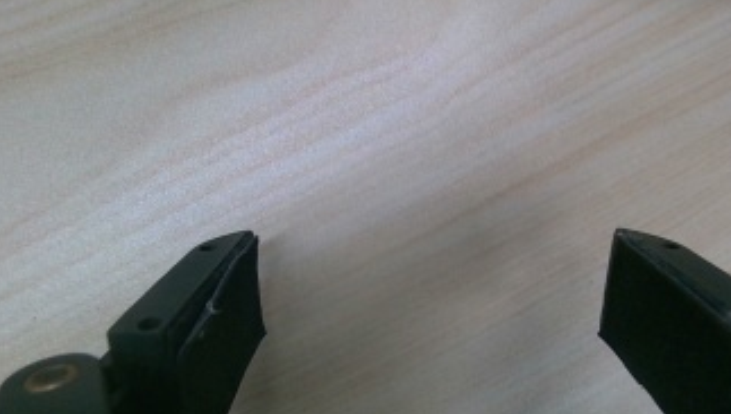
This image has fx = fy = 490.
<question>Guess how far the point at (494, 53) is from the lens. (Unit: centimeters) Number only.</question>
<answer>12.4</answer>
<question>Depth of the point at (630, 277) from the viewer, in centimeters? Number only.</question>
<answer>8.7</answer>
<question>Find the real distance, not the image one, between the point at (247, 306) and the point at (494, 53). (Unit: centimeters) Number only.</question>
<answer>8.6</answer>
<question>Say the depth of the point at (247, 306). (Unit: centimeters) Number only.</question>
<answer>8.7</answer>
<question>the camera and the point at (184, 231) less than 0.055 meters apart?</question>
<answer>no</answer>
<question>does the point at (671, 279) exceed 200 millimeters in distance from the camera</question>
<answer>no</answer>
